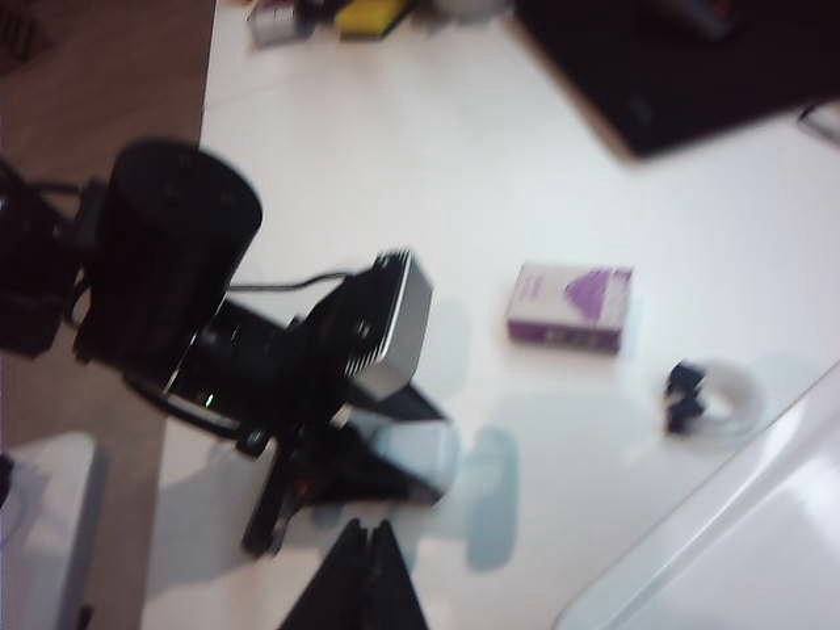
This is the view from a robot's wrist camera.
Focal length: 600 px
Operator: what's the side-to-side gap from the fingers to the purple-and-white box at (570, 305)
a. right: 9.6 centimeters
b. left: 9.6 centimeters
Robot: a.
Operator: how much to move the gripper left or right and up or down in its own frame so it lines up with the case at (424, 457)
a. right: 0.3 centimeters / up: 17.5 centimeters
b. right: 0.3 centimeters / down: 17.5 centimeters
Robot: b.
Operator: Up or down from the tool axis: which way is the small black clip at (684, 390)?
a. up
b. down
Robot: b.
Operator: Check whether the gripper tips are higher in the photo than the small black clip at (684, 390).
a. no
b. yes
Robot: a.
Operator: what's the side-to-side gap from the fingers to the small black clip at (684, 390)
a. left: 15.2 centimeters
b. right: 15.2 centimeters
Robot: b.
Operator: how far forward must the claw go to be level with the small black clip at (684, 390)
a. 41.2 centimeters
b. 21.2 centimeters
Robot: b.
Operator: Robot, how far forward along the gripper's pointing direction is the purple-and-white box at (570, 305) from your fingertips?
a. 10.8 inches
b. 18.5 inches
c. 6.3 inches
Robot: a.
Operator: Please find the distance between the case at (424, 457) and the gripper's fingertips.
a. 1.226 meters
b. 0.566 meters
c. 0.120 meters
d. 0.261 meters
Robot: d.
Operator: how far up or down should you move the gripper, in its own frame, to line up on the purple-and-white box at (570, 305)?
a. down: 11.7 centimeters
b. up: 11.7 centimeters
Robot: a.
